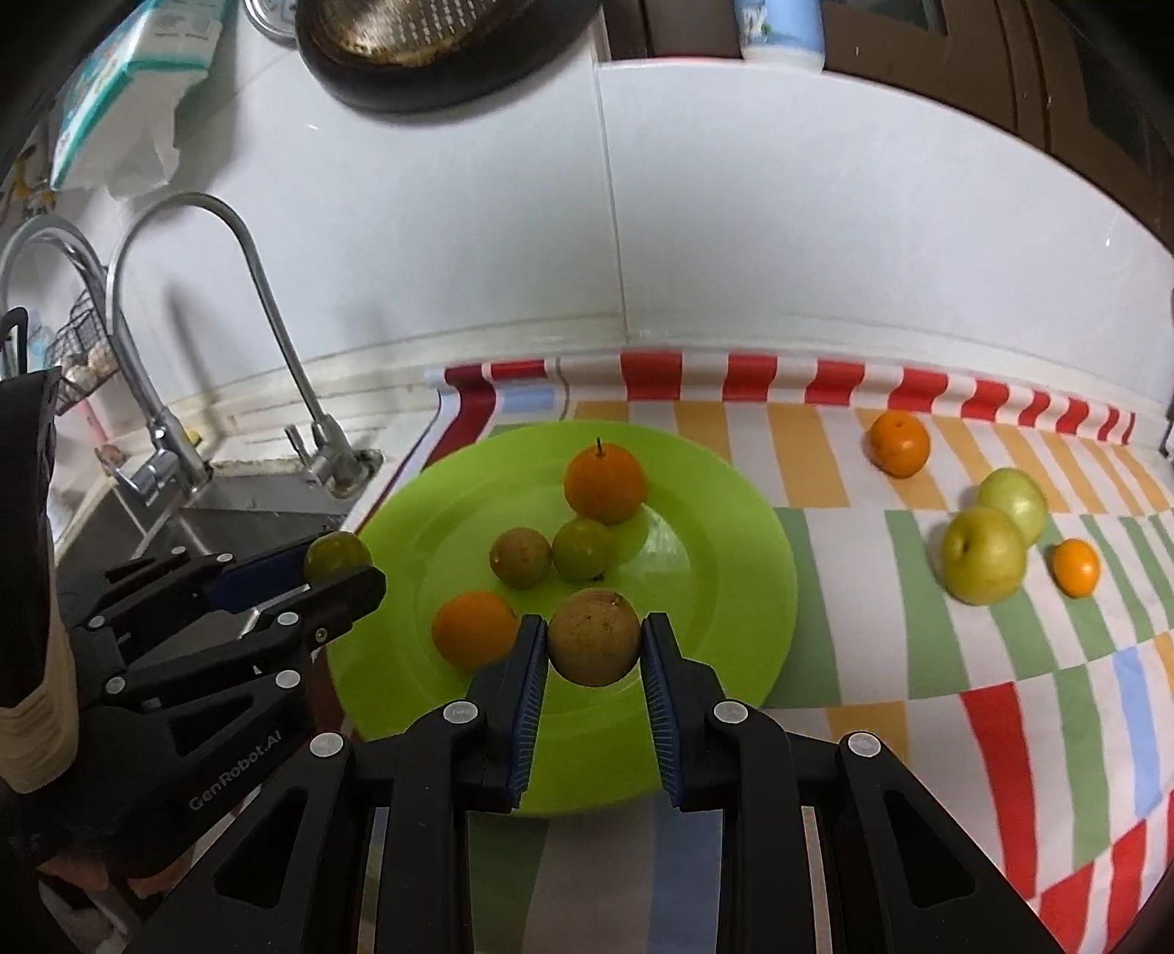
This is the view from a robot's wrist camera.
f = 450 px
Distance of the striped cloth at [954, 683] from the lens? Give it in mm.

About 142 mm.

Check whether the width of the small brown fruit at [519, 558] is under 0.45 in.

Nope.

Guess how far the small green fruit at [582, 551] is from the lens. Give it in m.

About 0.197 m.

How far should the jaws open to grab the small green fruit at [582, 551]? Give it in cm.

About 2.7 cm.

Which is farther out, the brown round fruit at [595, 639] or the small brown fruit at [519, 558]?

The small brown fruit.

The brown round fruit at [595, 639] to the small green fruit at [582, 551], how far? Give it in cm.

About 9.3 cm.

